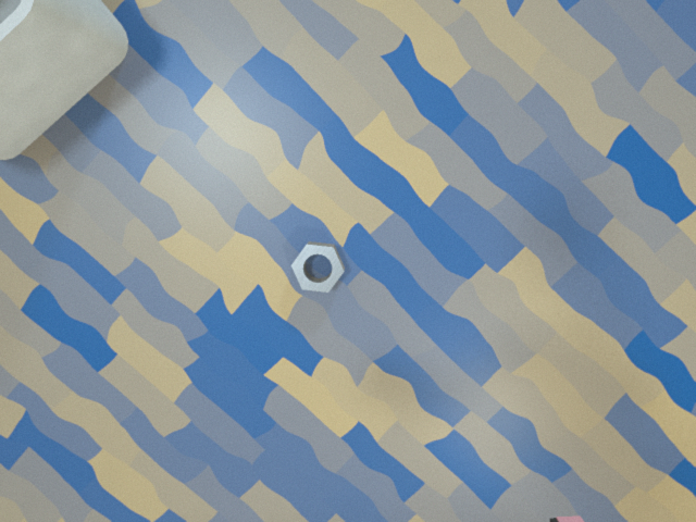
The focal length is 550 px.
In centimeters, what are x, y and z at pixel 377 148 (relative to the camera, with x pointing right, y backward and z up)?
(1.7, -30.8, 6.3)

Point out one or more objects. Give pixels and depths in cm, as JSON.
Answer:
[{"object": "nut", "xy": [314, 282], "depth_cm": 30.7}]

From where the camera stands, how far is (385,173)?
0.310 m

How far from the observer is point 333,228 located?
315mm

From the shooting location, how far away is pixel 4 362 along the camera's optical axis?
13.03 inches

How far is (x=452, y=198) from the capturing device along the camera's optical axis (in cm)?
31.2

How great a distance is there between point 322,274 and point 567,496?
20.5 cm

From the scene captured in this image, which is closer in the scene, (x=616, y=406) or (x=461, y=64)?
(x=461, y=64)

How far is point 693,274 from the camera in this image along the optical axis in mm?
317

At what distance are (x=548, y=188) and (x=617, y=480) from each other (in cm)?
18.5

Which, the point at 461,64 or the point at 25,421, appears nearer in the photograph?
the point at 461,64

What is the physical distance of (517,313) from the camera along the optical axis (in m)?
0.322

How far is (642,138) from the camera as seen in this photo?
12.00 inches

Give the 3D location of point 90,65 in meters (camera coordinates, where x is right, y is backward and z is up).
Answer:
(-0.132, -0.282, 0.100)

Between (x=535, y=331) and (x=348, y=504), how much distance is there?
0.157m

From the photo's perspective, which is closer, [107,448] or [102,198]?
[102,198]

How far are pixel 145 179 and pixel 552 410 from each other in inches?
10.84

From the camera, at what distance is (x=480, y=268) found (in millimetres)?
318
